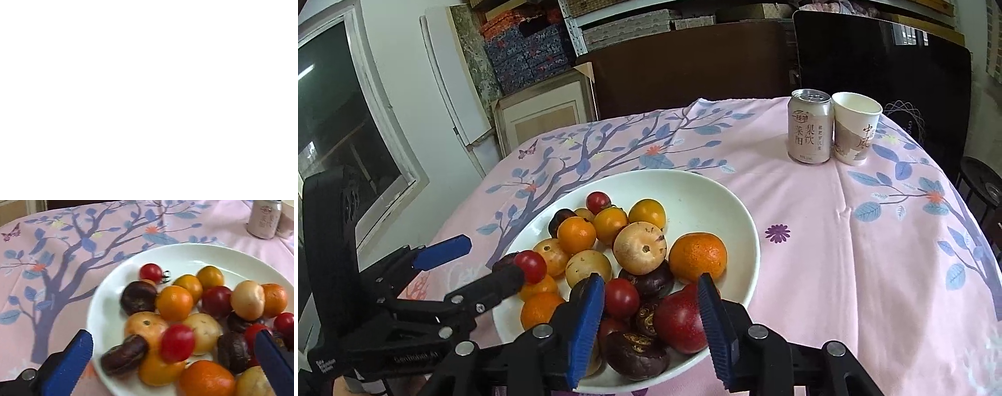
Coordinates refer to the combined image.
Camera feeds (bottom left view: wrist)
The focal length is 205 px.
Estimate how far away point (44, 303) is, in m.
0.238
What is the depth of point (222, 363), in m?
0.167
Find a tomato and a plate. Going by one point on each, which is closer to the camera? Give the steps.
Tomato: at (176, 343), depth ≈ 14.3 cm
Plate: at (106, 313), depth ≈ 21.0 cm
Compare the depths: 14.3 < 21.0
Closer to the camera: tomato
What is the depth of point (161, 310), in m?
0.194
